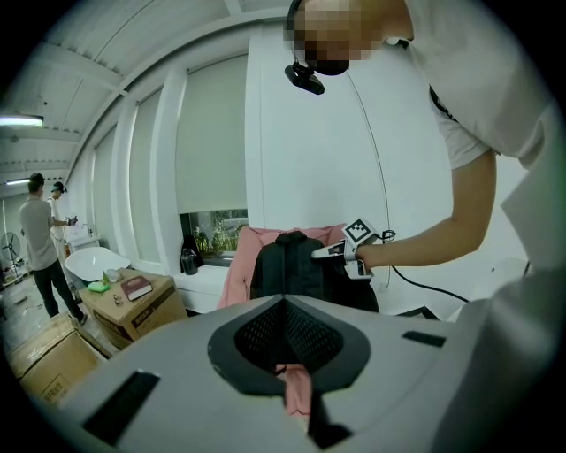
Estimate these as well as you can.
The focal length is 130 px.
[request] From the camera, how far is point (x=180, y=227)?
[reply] The depth of point (x=180, y=227) is 1.150 meters.
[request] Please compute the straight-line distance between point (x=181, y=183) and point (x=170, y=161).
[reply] Going straight from point (x=181, y=183) to point (x=170, y=161) covers 0.244 meters.
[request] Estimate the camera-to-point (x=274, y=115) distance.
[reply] The z-distance from the camera to point (x=274, y=115) is 0.678 meters.
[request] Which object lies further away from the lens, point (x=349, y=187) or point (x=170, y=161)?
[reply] Between point (x=349, y=187) and point (x=170, y=161), the more distant from the lens is point (x=170, y=161).
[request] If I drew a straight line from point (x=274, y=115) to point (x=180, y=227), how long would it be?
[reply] The 3D distance between point (x=274, y=115) and point (x=180, y=227) comes to 1.280 meters.
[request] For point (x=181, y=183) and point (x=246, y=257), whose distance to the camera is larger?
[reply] When point (x=181, y=183) and point (x=246, y=257) are compared by camera distance, the farther is point (x=181, y=183).
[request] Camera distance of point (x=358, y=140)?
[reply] The z-distance from the camera to point (x=358, y=140) is 0.659 meters.
